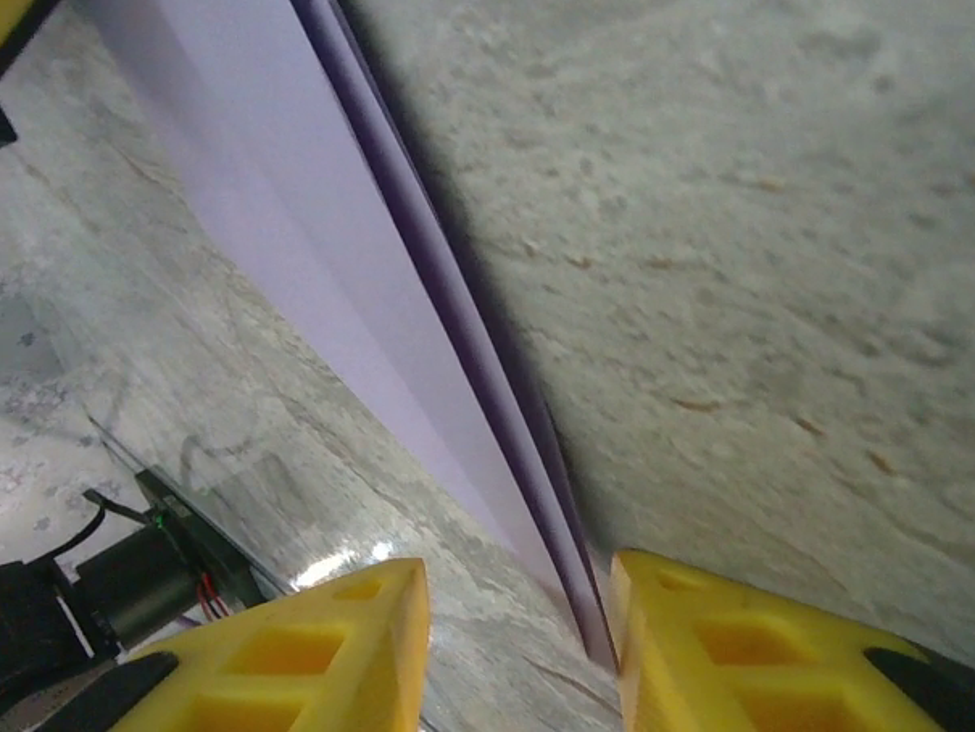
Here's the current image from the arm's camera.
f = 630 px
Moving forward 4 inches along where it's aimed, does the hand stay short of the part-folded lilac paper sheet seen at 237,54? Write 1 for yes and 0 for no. 0
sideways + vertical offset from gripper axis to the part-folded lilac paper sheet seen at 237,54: left by 1.9 inches, up by 2.8 inches
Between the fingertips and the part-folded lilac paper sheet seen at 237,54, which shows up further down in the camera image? the fingertips
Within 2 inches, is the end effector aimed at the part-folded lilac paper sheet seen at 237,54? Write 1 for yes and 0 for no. 0
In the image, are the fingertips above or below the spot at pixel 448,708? above
